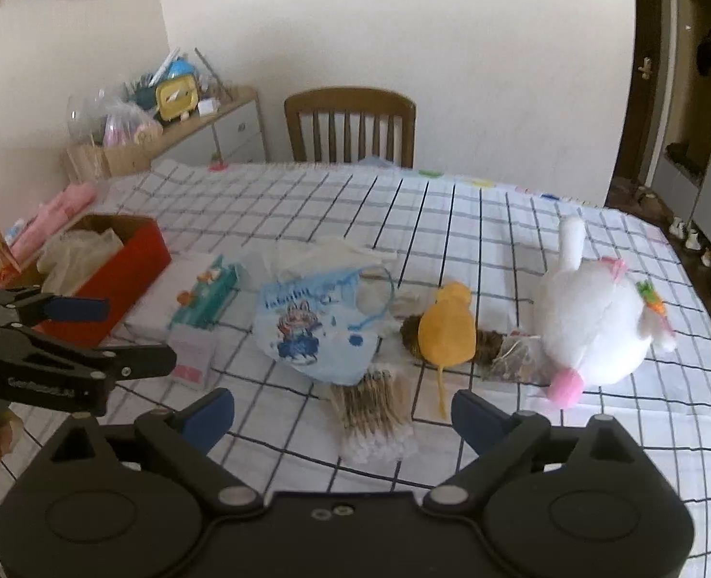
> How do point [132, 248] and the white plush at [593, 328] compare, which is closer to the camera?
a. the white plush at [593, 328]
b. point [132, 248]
a.
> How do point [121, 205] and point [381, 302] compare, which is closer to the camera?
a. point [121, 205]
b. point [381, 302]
b.
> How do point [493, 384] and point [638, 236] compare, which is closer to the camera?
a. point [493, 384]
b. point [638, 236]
a.
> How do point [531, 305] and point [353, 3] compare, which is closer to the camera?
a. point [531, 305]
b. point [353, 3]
a.
